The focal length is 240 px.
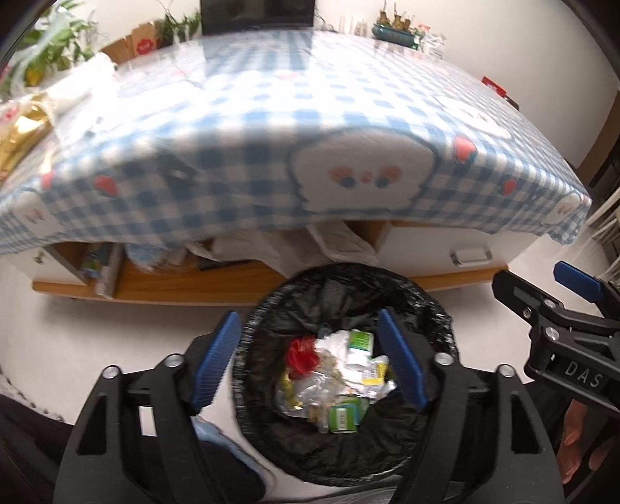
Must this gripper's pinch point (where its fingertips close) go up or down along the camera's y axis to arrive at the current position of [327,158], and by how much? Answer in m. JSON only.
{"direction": "up", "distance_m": 0.095}

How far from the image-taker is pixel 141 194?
0.141 meters

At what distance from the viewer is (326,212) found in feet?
0.626

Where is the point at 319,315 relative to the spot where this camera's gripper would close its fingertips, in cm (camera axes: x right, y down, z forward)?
(1.8, 6.3, 24.6)

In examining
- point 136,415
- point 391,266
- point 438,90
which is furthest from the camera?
point 391,266

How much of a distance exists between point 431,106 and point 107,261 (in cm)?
55.3

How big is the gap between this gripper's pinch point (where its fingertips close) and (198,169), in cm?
11.4

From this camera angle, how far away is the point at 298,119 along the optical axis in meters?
0.123

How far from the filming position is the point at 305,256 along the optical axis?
33.9 centimetres

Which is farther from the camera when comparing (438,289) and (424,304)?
(438,289)

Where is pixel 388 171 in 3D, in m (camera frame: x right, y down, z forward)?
(0.055, -0.057, 0.152)

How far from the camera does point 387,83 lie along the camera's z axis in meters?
0.180

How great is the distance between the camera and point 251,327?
25.8 centimetres

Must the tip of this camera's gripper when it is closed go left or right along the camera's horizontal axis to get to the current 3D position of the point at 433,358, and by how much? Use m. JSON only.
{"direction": "right", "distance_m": 0.047}

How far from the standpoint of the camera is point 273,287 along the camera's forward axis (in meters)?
0.385

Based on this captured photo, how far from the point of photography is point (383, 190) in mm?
168

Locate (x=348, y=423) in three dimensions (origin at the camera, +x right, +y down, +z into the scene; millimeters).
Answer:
(70, 293, 334)

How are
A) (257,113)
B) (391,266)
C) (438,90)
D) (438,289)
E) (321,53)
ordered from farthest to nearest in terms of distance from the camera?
(438,289) → (391,266) → (321,53) → (438,90) → (257,113)

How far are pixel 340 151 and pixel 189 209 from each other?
0.386ft

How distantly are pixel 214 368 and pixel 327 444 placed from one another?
30.2cm

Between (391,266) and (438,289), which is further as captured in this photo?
(438,289)

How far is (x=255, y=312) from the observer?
26.7 centimetres

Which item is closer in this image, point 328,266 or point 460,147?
point 460,147

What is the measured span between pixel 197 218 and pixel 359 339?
1.111 ft

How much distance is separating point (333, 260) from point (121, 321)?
573 mm

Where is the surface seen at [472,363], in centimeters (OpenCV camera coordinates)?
(44.3, 29.2, 48.0)

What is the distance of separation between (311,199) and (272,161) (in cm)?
4.6
